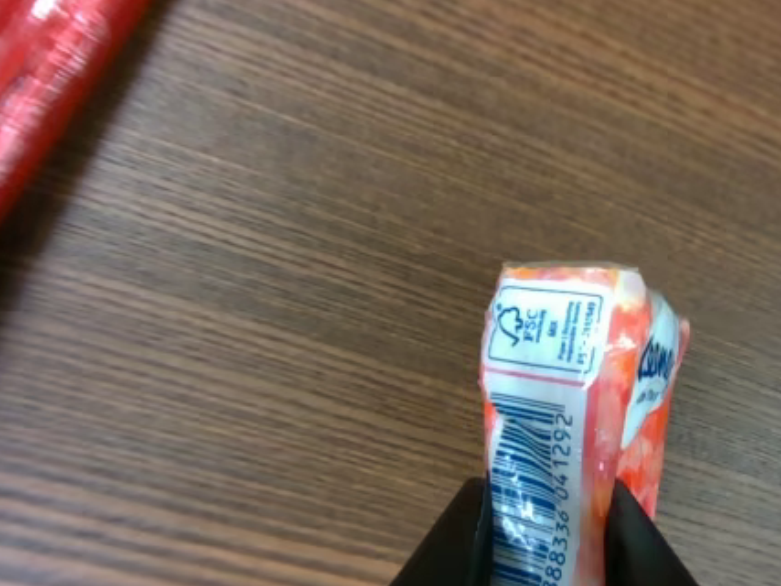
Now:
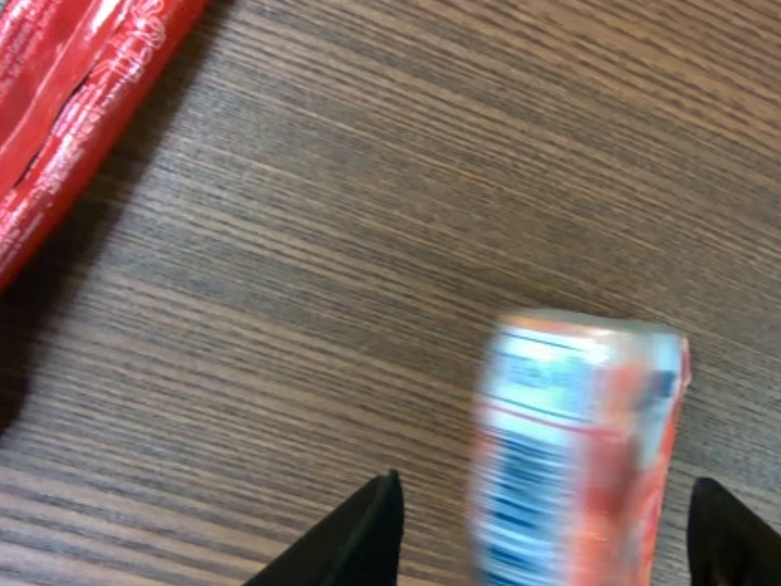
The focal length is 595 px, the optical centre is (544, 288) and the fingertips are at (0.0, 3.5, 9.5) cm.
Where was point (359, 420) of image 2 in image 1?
[309, 404]
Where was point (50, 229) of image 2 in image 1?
out of view
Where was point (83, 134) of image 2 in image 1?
[22, 126]
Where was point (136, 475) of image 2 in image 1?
[86, 464]
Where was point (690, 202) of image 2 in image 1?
[630, 189]
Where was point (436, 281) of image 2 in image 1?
[384, 268]
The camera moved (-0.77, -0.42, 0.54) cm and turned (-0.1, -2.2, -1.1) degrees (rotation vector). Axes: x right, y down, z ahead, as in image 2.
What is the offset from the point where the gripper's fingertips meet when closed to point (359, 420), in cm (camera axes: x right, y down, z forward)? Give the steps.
Same point in image 1: (309, 404)
Lens distortion: small
With the camera's turn undone = (309, 404) rotated by (0.1, 2.2, 1.1) degrees = (333, 397)
Disparity in x = 333 - 359 = -26 px
Pixels from centre = 333 - 544 = -211 px
Depth = (focal length * move right - pixels from centre * move ahead) / disparity = (595 * (-0.77) - (-211) * 0.54) / (-26) = (-458.15 - (-113.94)) / (-26) = -344.21 / (-26) = 13.2 cm
Right of the camera = (x - centre x) * depth / focal length = (359 - 544) * 13.2 / 595 = -4.1 cm
Down from the camera = (y - centre y) * depth / focal length = (420 - 288) * 13.2 / 595 = 2.9 cm
From the fingertips = (right, down, depth) - fingertips = (-4.1, 2.9, 13.2) - (0.0, 3.5, 9.5) = (-4.1, -0.6, 3.7) cm
Between the fingers? no
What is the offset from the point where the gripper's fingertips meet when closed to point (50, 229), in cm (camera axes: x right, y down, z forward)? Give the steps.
Same point in image 1: out of view, so can't triangulate
Depth ~ 11.9 cm
Right of the camera = (x - centre x) * depth / focal length = (50 - 544) * 11.9 / 595 = -9.9 cm
Down from the camera = (y - centre y) * depth / focal length = (229 - 288) * 11.9 / 595 = -1.2 cm
From the fingertips = (right, down, depth) - fingertips = (-9.9, -1.2, 11.9) - (0.0, 3.5, 9.5) = (-9.9, -4.7, 2.4) cm
Between the fingers? no
